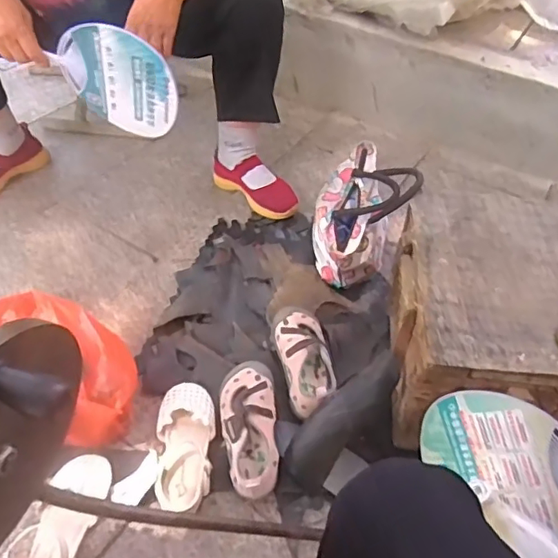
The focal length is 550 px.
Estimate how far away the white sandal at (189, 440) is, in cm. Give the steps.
Edges: (187, 383), (183, 512)
Actual size ≈ 18.0 cm
Apparent size = √((187 - 183)² + (512 - 383)²) = 129 px
Depth = focal length × actual size / apparent size = 550 × 18.0 / 129 = 76.7 cm
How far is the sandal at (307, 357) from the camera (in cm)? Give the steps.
Edges: (285, 308), (314, 412)
Actual size ≈ 16.3 cm
Apparent size = √((314 - 285)² + (412 - 308)²) = 108 px
Depth = focal length × actual size / apparent size = 550 × 16.3 / 108 = 83.0 cm
